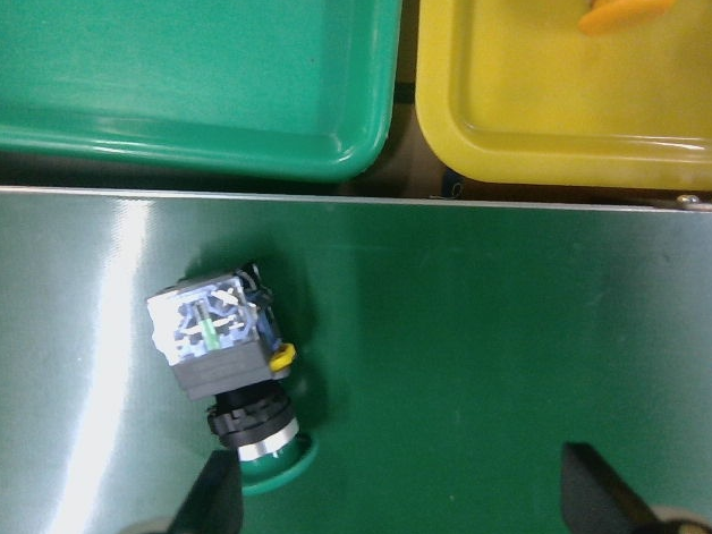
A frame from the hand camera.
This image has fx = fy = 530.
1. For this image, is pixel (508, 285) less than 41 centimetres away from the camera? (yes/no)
yes
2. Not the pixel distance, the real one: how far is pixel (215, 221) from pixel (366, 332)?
about 7.1 centimetres
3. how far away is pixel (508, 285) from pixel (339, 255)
about 6.6 centimetres
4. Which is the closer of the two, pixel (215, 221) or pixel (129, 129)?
pixel (215, 221)
